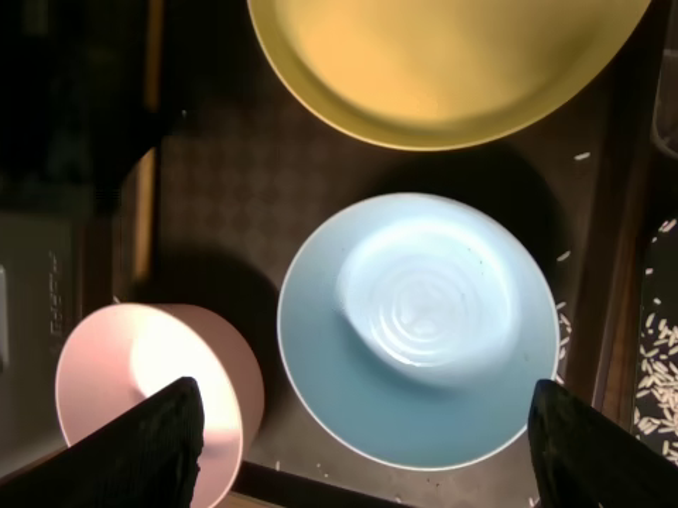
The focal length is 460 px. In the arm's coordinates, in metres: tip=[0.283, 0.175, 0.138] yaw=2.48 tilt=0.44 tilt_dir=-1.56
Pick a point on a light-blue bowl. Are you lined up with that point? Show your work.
Light-blue bowl: at (418, 323)
Spot straight below the gripper: (441, 297)
Offset right in the picture: about -0.012 m
Offset up in the picture: about -0.014 m
Picture right, in the arm's axes = (cos(yaw), sin(yaw)) = (cos(2.48), sin(2.48)) = (-0.789, 0.614)
Picture up, in the arm's axes = (-sin(yaw), cos(yaw)) = (-0.614, -0.789)
Move = offset right * picture right + offset up * picture up = -0.012 * (-0.789, 0.614) + (-0.014) * (-0.614, -0.789) = (0.018, 0.004) m
New position = tip + move = (0.283, 0.175) + (0.018, 0.004) = (0.301, 0.179) m
Distance to move = sqrt(0.018^2 + 0.004^2) = 0.018 m
Lined up (within 0.02 m)? 0.018 < 0.02, so yes
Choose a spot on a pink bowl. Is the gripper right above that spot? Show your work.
Pink bowl: at (136, 346)
Spot straight below the gripper: (441, 297)
Offset right in the picture: about -0.189 m
Offset up in the picture: about -0.042 m
Picture right, in the arm's axes = (cos(yaw), sin(yaw)) = (cos(2.48), sin(2.48)) = (-0.789, 0.614)
Picture up, in the arm's axes = (-sin(yaw), cos(yaw)) = (-0.614, -0.789)
Move = offset right * picture right + offset up * picture up = -0.189 * (-0.789, 0.614) + (-0.042) * (-0.614, -0.789) = (0.175, -0.083) m
New position = tip + move = (0.283, 0.175) + (0.175, -0.083) = (0.458, 0.092) m
Distance to move = sqrt(0.175^2 + (-0.083)^2) = 0.194 m
Lined up (within 0.02 m)? 0.194 >= 0.02, so no
